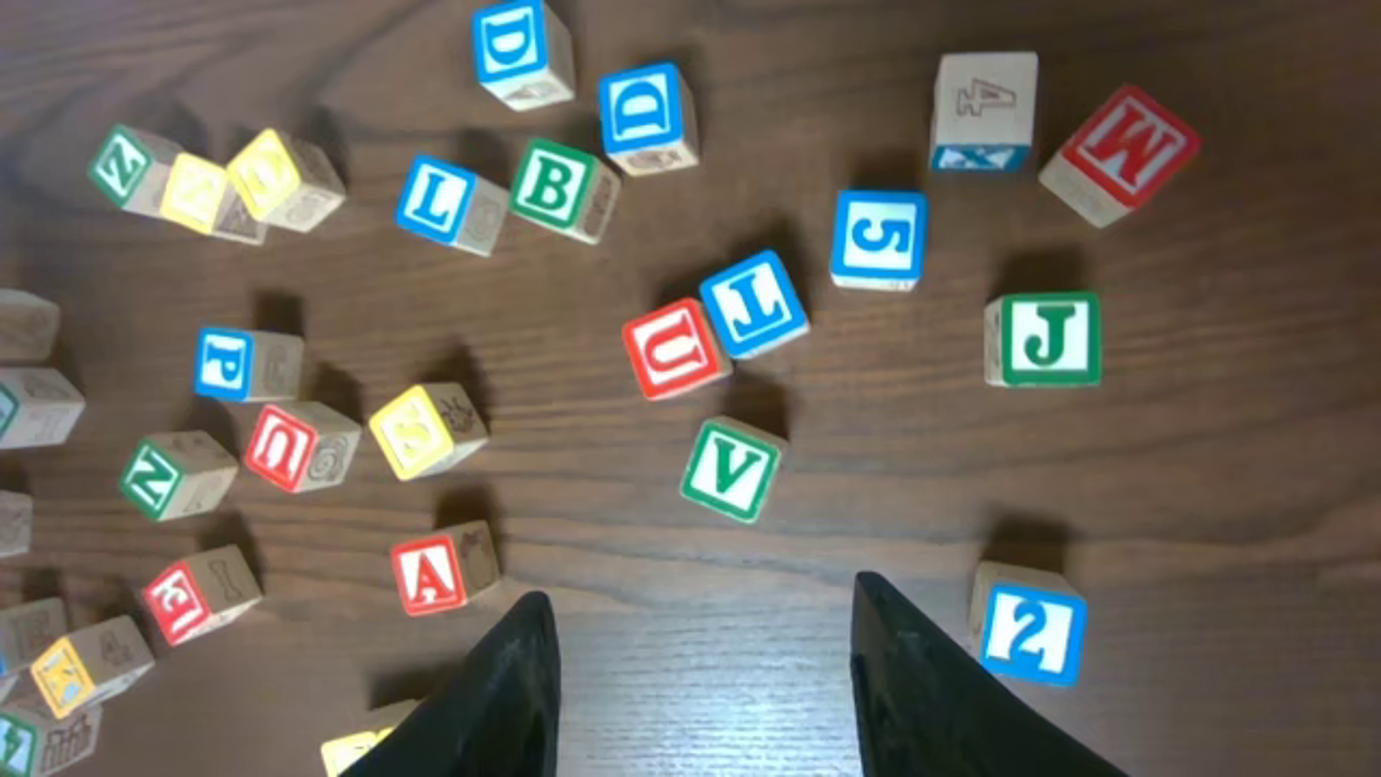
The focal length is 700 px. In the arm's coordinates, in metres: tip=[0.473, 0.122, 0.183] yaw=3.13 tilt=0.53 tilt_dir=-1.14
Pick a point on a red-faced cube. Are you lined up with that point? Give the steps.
Red-faced cube: at (678, 357)
Where the gripper would land: (803, 495)
Offset right in the image ≈ -0.043 m
Offset up in the image ≈ 0.053 m
Image right, in the arm's axes = (cos(yaw), sin(yaw)) = (cos(3.13), sin(3.13)) = (-1.000, 0.012)
Image up, in the arm's axes = (-sin(yaw), cos(yaw)) = (-0.012, -1.000)
Move = offset right × image right + offset up × image up = -0.043 × (-1.000, 0.012) + 0.053 × (-0.012, -1.000) = (0.042, -0.054) m
Target = tip + move = (0.473, 0.122) + (0.042, -0.054) = (0.515, 0.068) m
Distance to move = √(0.042² + (-0.054)²) = 0.068 m
Lined up (within 0.02 m)? 0.068 ≥ 0.02, so no
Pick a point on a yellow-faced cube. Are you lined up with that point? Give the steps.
Yellow-faced cube: at (428, 428)
Where the gripper would land: (803, 495)
Offset right in the image ≈ -0.147 m
Offset up in the image ≈ 0.025 m
Image right, in the arm's axes = (cos(yaw), sin(yaw)) = (cos(3.13), sin(3.13)) = (-1.000, 0.012)
Image up, in the arm's axes = (-sin(yaw), cos(yaw)) = (-0.012, -1.000)
Move = offset right × image right + offset up × image up = -0.147 × (-1.000, 0.012) + 0.025 × (-0.012, -1.000) = (0.147, -0.027) m
Target = tip + move = (0.473, 0.122) + (0.147, -0.027) = (0.620, 0.095) m
Distance to move = √(0.147² + (-0.027)²) = 0.149 m
Lined up (within 0.02 m)? 0.149 ≥ 0.02, so no
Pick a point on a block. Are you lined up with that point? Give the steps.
Block: at (1133, 143)
Where the gripper would land: (803, 495)
Offset right in the image ≈ 0.107 m
Offset up in the image ≈ 0.117 m
Image right, in the arm's axes = (cos(yaw), sin(yaw)) = (cos(3.13), sin(3.13)) = (-1.000, 0.012)
Image up, in the arm's axes = (-sin(yaw), cos(yaw)) = (-0.012, -1.000)
Move = offset right × image right + offset up × image up = 0.107 × (-1.000, 0.012) + 0.117 × (-0.012, -1.000) = (-0.108, -0.116) m
Target = tip + move = (0.473, 0.122) + (-0.108, -0.116) = (0.365, 0.006) m
Distance to move = √((-0.108)² + (-0.116)²) = 0.158 m
Lined up (within 0.02 m)? 0.158 ≥ 0.02, so no
